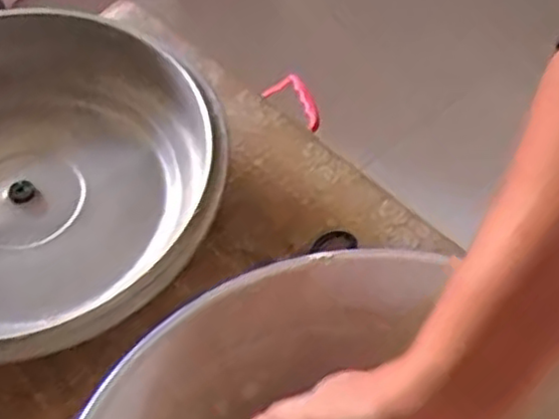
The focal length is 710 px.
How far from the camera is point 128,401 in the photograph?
40.2cm

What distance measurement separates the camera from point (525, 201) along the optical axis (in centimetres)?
33.7

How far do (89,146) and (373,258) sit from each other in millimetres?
341

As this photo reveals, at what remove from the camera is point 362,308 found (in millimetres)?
481

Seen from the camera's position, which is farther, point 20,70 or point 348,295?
point 20,70

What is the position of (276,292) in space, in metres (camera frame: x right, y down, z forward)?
(-0.002, 0.054, 0.453)

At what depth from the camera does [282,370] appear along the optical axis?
486mm

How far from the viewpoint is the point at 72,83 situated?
70.8 centimetres

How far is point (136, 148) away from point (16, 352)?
263 mm

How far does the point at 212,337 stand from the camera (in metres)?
0.443

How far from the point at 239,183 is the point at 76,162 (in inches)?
6.07

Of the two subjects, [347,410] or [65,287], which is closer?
[347,410]

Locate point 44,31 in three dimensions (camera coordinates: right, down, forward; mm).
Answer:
(-233, -176, 702)

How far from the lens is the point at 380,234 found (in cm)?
64.8

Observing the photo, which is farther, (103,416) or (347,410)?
(103,416)

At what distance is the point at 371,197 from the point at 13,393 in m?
0.362

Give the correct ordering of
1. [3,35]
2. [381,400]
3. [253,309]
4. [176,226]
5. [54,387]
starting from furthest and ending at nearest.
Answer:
[3,35]
[176,226]
[54,387]
[253,309]
[381,400]

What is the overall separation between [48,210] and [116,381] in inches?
10.82

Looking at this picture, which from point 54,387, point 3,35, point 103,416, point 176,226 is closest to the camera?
point 103,416

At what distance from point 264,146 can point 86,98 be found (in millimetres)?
185

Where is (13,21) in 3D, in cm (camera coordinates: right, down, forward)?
(-26.1, -18.4, 69.5)

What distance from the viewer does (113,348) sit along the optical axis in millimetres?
565

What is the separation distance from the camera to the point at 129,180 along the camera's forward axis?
0.669m
